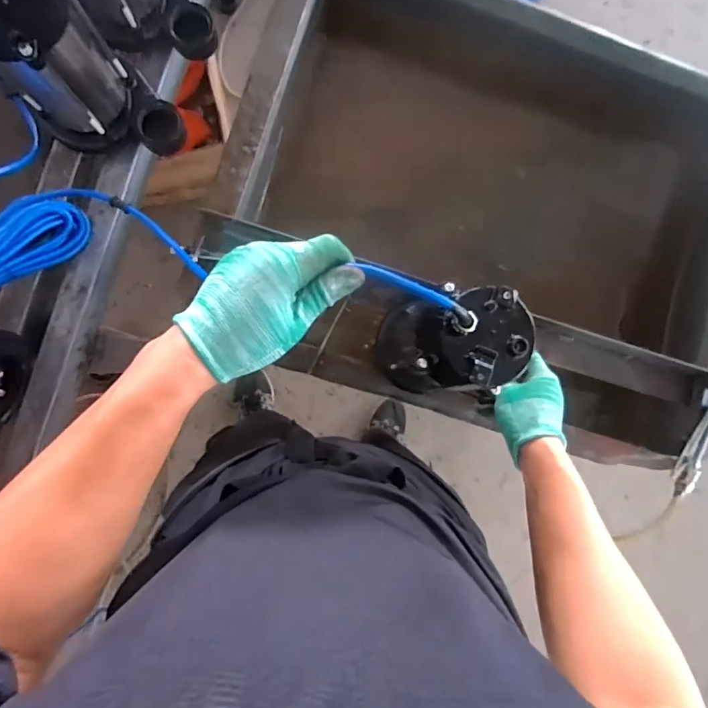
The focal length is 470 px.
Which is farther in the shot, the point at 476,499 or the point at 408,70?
the point at 476,499

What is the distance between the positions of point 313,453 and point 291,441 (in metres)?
0.042

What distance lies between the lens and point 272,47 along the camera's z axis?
0.608m

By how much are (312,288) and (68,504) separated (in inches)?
8.28

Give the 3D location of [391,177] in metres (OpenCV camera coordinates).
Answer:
(0.065, -0.307, 0.812)

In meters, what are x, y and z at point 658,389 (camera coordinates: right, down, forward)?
(0.423, 0.048, 0.649)

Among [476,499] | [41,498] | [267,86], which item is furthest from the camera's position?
[476,499]

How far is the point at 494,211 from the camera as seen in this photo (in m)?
0.802

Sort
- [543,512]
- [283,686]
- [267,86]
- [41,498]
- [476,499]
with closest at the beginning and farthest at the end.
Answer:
[283,686], [41,498], [543,512], [267,86], [476,499]

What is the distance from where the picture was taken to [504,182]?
78.7 cm

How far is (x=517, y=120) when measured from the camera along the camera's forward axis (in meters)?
0.754

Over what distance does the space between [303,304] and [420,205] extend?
551 mm

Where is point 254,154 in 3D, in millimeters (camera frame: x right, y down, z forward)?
(-128, -258, 607)

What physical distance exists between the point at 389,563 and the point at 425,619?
0.049m

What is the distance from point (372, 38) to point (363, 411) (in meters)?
0.936

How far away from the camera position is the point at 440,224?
0.826 m

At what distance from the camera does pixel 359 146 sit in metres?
0.791

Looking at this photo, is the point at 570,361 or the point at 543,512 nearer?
the point at 543,512

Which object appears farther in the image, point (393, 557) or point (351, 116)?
point (351, 116)

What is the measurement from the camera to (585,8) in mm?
1386

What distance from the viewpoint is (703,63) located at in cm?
149.7

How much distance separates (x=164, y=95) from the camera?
0.600 metres

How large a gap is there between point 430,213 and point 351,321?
26.5 centimetres
